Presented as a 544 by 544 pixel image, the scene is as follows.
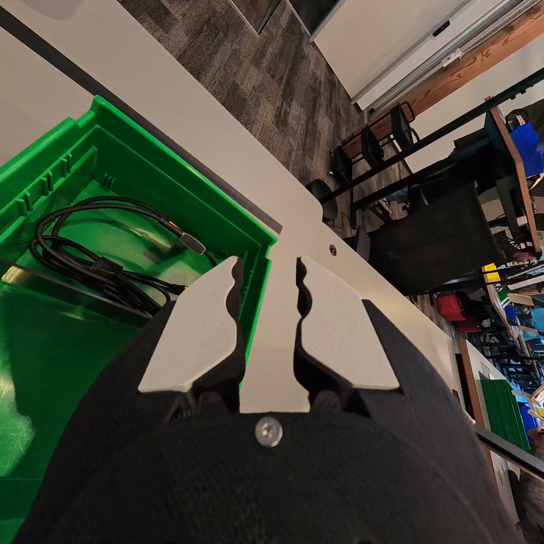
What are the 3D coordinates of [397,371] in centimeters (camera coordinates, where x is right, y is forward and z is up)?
(3.7, 6.7, -2.9)

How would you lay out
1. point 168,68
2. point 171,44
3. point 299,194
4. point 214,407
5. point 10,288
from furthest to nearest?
point 171,44
point 299,194
point 168,68
point 10,288
point 214,407

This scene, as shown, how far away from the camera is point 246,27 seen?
1934 millimetres

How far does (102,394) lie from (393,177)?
15.571ft

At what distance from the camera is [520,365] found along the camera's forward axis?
4.477 meters

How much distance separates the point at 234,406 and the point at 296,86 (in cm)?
289.1

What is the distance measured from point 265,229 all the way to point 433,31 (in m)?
4.079

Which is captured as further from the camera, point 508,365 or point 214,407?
point 508,365

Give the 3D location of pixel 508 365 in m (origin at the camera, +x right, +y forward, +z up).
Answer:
(4.719, 4.561, -1.865)

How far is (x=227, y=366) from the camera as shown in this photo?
70mm

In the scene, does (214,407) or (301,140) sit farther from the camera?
(301,140)

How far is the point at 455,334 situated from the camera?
4089 millimetres

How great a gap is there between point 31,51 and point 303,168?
1.932m

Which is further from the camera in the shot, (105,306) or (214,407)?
(105,306)

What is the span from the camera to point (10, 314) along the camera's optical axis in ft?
0.629

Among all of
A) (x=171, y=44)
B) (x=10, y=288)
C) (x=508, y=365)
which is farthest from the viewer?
(x=508, y=365)

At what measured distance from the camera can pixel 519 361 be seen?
453.3 centimetres

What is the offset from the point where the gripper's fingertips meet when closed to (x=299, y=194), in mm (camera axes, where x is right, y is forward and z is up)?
(68, 397, 177)

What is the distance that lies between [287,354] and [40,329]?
1.043ft

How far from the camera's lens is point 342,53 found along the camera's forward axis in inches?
116.98

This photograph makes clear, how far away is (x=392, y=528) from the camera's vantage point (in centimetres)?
3.8

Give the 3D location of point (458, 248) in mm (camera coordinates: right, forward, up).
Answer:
(839, 1030, 107)

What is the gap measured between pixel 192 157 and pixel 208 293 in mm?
336

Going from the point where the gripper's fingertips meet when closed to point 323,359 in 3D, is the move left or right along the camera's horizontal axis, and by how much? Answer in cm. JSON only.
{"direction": "right", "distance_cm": 1.7}

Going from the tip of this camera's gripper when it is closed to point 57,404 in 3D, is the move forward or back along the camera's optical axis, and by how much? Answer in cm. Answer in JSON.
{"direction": "forward", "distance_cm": 5.3}

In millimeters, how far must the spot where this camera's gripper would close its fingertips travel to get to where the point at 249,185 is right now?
329

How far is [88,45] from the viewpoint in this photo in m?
0.291
